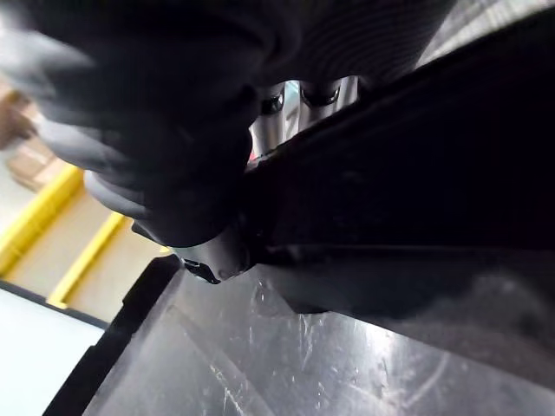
What's the z-distance of point (457, 308) from the camera?
[1] 0.149 m
[2] 0.078 m
2

Who is nearer to the camera, point (85, 23) or point (391, 351)?
[1] point (391, 351)
[2] point (85, 23)
2

how far between point (457, 308) and point (388, 251)
(in meters)
0.025 m

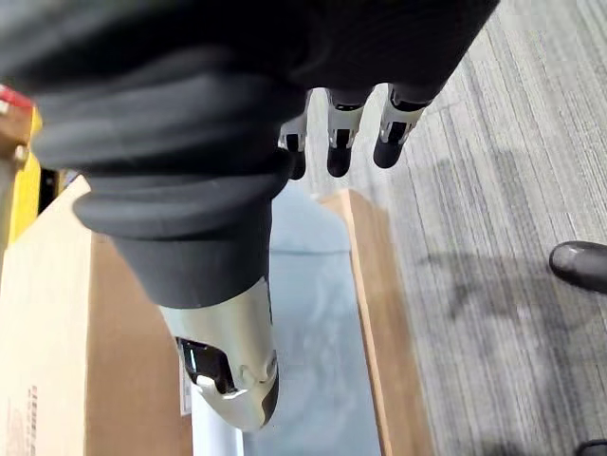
What's the z-distance of point (476, 67) from the camera?
[1] 0.578 m
[2] 0.270 m
[3] 0.127 m
[4] 0.059 m
1

Who is nearer to the camera, point (252, 272) or point (592, 162)?
[1] point (592, 162)
[2] point (252, 272)
2

how far between point (592, 162) and point (349, 297)
[1] 0.258 m
[2] 0.148 m
[3] 0.450 m
3

